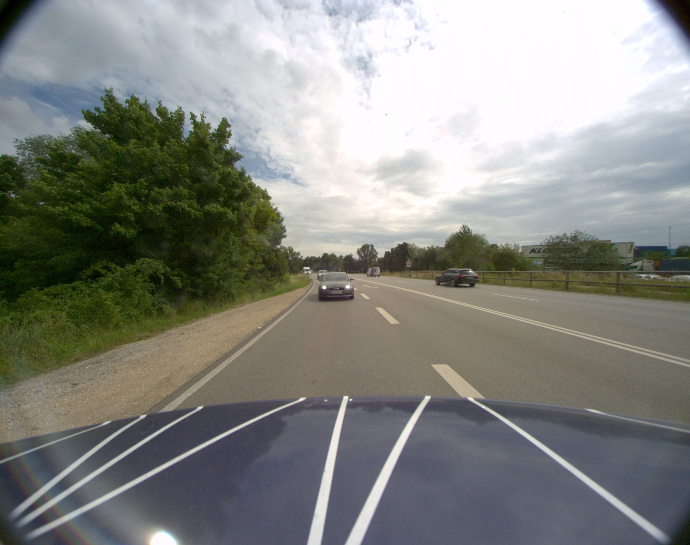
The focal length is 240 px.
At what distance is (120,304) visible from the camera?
8039 millimetres

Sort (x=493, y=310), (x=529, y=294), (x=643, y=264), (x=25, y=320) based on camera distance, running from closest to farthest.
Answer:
(x=25, y=320) < (x=493, y=310) < (x=529, y=294) < (x=643, y=264)

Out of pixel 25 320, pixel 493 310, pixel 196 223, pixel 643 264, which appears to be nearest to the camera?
pixel 25 320

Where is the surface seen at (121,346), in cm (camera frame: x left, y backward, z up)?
(596, -642, -188)

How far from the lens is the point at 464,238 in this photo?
41.1 metres

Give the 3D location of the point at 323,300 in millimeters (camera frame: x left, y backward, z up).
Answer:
(1210, -12773, -1334)

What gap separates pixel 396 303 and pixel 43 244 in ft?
44.9

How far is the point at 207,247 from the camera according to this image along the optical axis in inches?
528

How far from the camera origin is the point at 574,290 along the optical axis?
14348mm

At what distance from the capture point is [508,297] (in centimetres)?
1278

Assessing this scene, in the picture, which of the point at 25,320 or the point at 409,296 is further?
the point at 409,296

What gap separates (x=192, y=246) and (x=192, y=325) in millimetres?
5287

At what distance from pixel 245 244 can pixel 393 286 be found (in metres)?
13.2

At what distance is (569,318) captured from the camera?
7.59 m

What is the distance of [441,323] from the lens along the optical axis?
285 inches

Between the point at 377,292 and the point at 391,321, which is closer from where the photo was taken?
the point at 391,321

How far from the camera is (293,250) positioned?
5527cm

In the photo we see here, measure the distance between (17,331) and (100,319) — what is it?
1593mm

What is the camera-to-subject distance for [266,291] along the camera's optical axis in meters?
19.7

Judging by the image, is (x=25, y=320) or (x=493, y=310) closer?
(x=25, y=320)

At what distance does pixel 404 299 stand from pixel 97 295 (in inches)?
464

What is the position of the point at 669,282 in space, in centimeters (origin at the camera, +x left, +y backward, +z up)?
(-1907, -1429, -41)

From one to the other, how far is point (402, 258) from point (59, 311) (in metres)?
59.9
